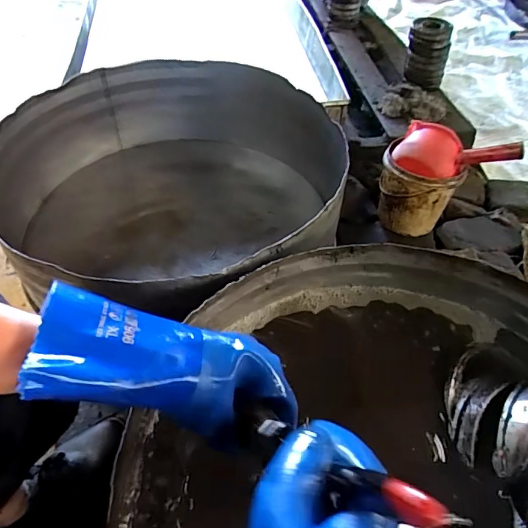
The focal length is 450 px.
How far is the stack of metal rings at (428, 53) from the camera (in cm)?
135.5
